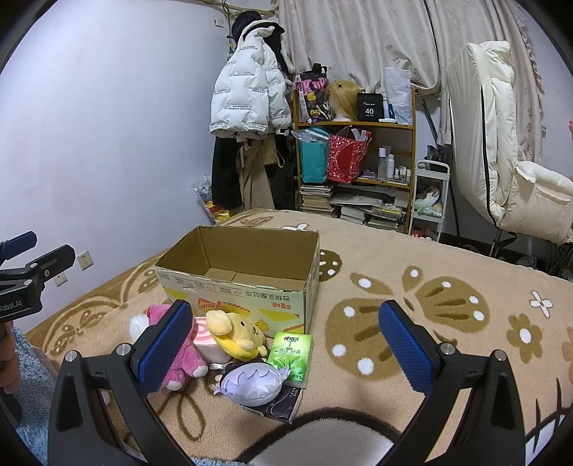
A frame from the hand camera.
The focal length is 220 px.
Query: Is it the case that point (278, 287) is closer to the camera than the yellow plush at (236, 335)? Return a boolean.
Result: false
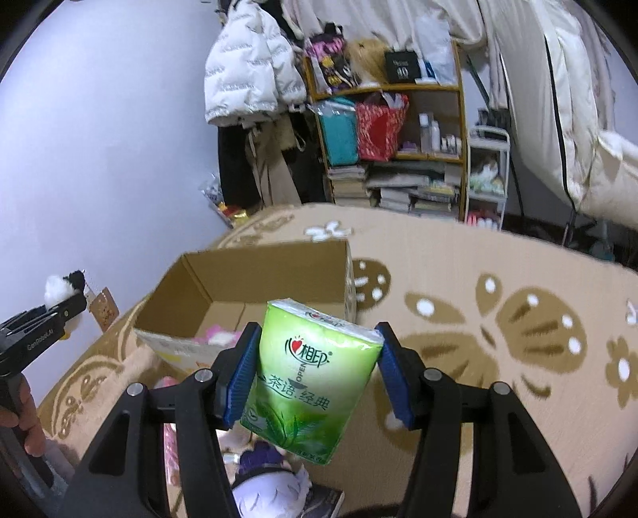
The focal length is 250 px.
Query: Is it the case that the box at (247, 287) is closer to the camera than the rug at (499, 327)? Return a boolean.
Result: false
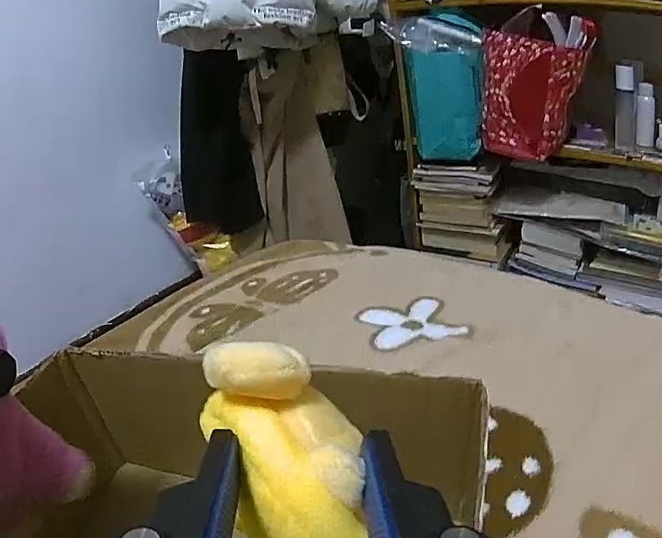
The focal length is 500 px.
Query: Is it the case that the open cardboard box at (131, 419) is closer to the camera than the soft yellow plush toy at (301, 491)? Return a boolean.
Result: false
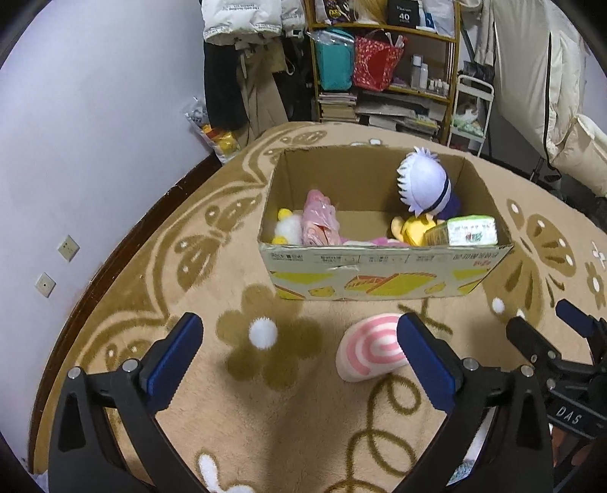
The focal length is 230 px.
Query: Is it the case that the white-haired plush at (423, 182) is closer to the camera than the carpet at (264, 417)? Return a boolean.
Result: false
